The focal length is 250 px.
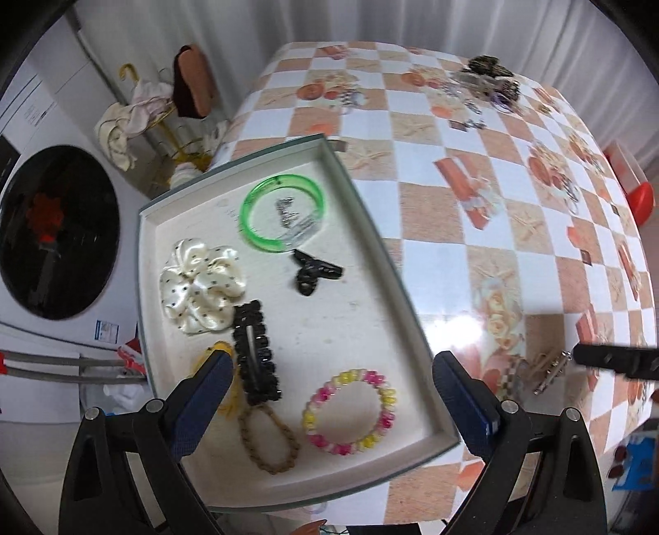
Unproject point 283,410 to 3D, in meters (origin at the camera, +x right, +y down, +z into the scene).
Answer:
(-0.038, 0.100, 0.176)

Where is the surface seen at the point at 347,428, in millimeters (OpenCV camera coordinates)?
(11, 112, 171)

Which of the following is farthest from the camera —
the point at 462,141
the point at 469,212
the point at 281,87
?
the point at 281,87

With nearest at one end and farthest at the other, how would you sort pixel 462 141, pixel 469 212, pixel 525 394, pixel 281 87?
pixel 525 394, pixel 469 212, pixel 462 141, pixel 281 87

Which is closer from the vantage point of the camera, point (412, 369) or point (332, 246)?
point (412, 369)

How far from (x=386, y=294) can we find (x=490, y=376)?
0.122 metres

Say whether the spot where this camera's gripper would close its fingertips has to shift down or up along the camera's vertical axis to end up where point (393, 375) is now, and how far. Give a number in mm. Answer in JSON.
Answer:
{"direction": "down", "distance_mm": 38}

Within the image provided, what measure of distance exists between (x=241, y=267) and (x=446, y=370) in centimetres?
18.2

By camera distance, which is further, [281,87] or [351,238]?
[281,87]

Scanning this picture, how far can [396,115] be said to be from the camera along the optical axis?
0.907 feet

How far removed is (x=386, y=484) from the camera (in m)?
0.158

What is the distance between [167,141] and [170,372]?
1176 mm

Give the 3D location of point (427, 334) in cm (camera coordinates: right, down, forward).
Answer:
(7.8, 4.4, 19.5)

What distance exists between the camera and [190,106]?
52.8 cm

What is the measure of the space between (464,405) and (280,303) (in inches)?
6.23

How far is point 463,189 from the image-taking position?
23.6cm

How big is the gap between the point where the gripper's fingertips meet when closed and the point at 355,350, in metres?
0.064

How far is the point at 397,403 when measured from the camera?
0.575ft

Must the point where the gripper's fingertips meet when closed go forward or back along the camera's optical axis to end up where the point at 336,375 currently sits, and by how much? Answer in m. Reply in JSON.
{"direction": "forward", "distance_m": 0.053}

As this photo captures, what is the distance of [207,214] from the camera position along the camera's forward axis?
0.763 feet

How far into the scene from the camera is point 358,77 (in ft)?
1.023

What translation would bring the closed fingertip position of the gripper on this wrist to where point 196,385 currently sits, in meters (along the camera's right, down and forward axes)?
(-0.049, 0.003, -0.053)

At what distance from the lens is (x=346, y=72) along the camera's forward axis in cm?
31.9

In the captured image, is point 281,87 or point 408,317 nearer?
point 408,317

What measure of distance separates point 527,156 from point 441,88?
18.0 cm

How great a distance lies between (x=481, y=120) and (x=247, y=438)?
0.481m

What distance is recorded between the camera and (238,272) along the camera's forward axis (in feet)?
0.629
